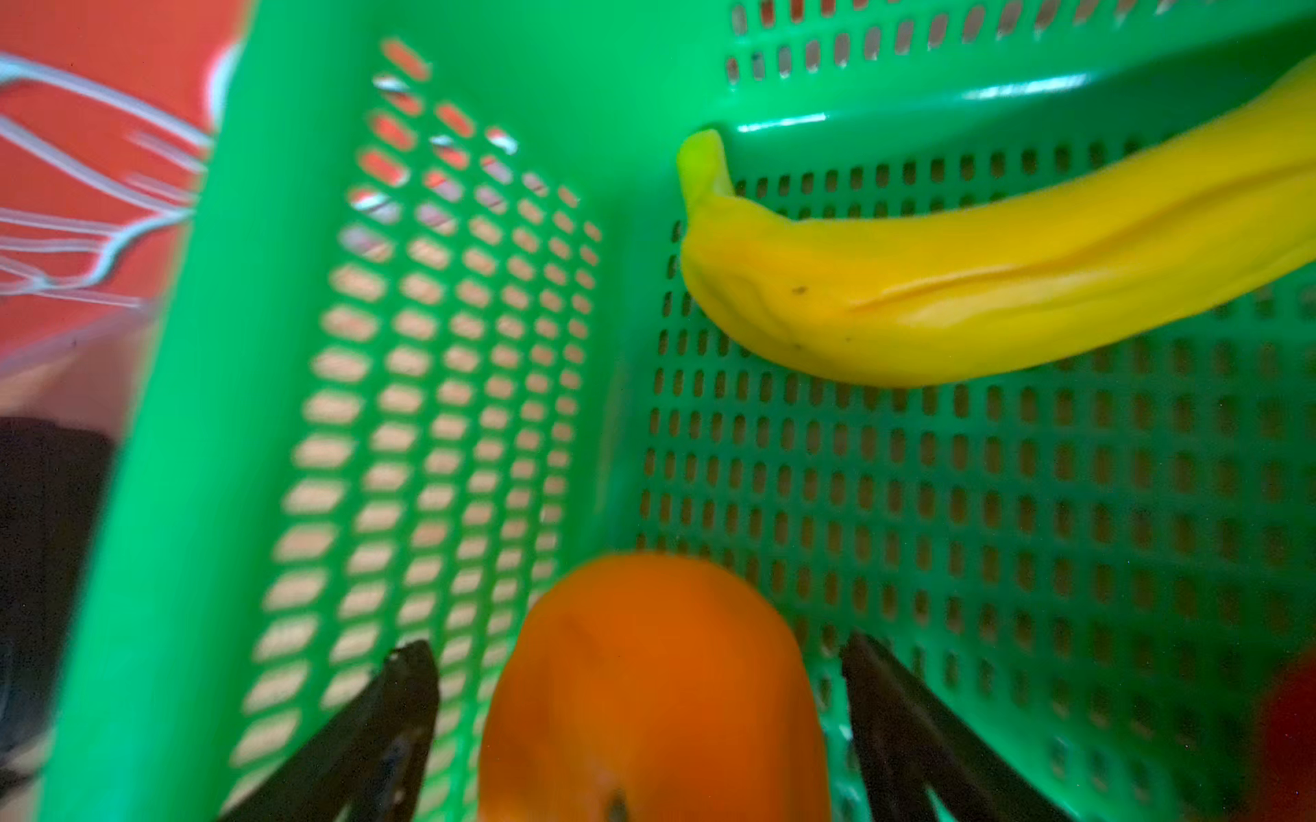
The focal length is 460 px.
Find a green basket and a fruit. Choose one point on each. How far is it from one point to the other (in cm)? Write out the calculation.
Green basket: at (449, 401), depth: about 10.6 cm
Fruit: at (655, 714), depth: about 7.8 cm
Offset across the image: about 6.8 cm
Depth offset = 10.6 - 7.8 = 2.8 cm
Distance = sqrt(offset across the image^2 + depth offset^2) = sqrt(6.8^2 + 2.8^2) = 7.4 cm
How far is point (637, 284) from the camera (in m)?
0.149
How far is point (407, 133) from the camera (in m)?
0.095
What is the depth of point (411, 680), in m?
0.084
